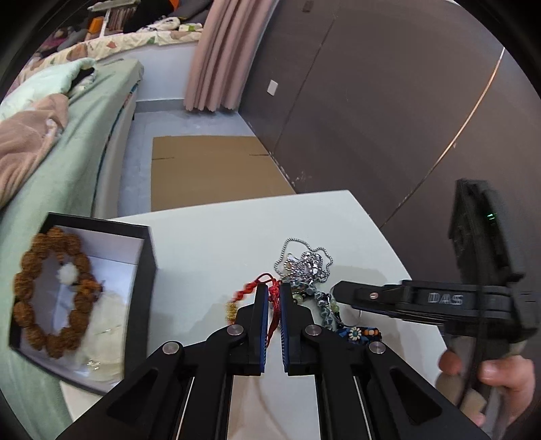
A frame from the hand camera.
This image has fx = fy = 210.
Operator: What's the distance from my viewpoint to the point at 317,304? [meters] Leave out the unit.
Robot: 0.198
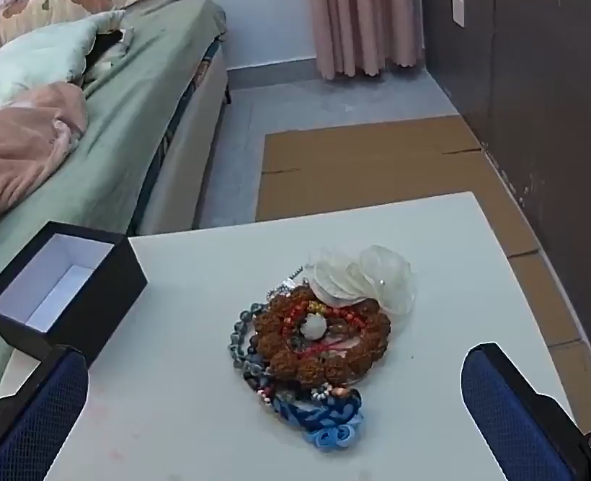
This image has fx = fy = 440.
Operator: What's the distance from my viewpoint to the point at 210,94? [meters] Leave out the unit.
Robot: 1.309
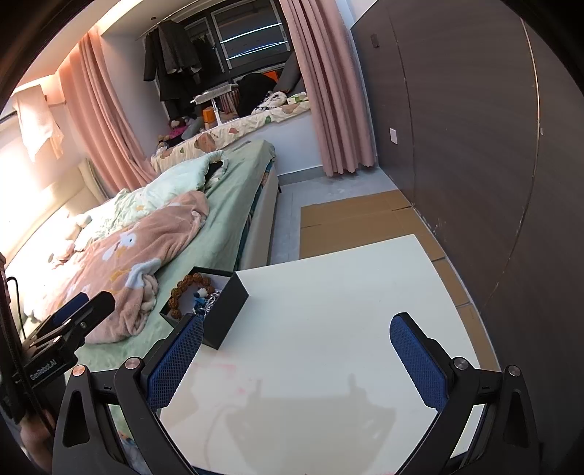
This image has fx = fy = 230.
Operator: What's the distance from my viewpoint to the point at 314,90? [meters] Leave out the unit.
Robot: 1.218
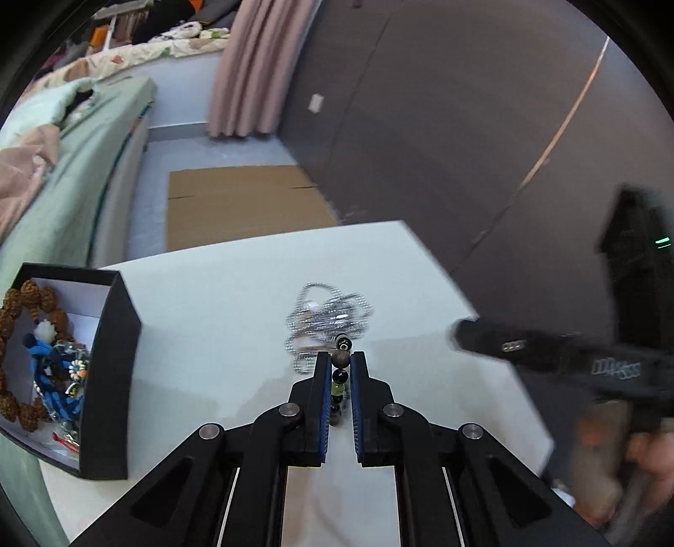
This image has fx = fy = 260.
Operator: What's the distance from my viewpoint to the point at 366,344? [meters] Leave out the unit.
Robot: 0.210
